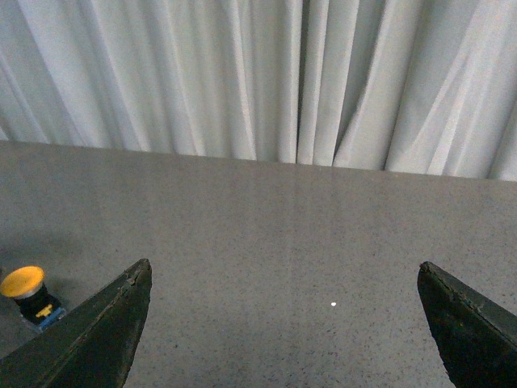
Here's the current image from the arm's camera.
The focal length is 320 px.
(1) Wrist camera view: which way, up or down, to aim the gripper at the yellow button at (20, 282)?
Solution: Down.
(2) Am I to the right of the yellow button at (20, 282), meaning I should slide left?
Solution: Yes.
(3) How much further along its pointing direction must the tool tip go to reach the level of the yellow button at (20, 282)?
Solution: 15.8 cm.
